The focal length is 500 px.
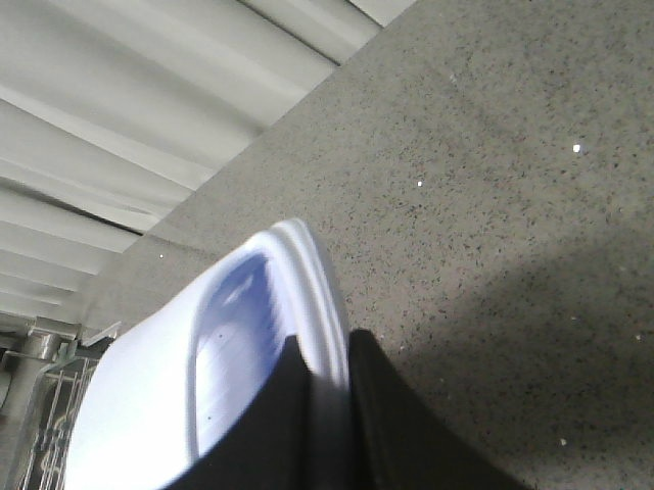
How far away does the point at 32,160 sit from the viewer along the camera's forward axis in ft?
2.556

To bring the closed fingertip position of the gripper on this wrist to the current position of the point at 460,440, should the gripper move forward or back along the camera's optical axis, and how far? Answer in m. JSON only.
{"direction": "back", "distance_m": 0.045}

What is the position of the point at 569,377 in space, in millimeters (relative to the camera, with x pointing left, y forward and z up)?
(-130, 275, -78)

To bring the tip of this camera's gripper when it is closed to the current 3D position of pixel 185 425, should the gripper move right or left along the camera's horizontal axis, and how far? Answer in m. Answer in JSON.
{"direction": "left", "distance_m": 0.041}

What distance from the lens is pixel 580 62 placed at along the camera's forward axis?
13.42 inches

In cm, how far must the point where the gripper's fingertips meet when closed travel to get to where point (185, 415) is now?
5.1

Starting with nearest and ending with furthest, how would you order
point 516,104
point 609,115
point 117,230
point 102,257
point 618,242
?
point 618,242
point 609,115
point 516,104
point 117,230
point 102,257

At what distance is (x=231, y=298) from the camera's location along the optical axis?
0.168 m

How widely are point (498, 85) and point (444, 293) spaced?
0.556 feet

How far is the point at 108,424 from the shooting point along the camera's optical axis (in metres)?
0.163

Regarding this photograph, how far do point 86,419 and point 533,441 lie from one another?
8.93 inches

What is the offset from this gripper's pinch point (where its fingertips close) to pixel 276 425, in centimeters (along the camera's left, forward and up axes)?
(0.9, -4.1, 0.3)

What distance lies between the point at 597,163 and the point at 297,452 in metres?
0.298

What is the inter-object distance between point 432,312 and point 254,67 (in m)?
0.414

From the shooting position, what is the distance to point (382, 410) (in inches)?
3.12

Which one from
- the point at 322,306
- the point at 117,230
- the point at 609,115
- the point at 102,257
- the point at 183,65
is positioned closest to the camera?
the point at 322,306

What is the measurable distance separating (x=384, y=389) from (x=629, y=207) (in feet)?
0.834

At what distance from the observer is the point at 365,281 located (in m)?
0.436

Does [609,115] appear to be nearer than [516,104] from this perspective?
Yes

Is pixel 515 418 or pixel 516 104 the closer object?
pixel 515 418

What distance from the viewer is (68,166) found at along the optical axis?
0.800 m

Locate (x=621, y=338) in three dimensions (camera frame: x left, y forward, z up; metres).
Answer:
(-0.150, 0.261, -0.054)

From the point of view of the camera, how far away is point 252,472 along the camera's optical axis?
0.065m

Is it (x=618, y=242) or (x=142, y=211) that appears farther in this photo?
(x=142, y=211)

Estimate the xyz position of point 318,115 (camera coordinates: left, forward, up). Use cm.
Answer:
(1.5, 61.3, 14.6)

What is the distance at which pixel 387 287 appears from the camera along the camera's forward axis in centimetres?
41.1

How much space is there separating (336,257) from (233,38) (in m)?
0.300
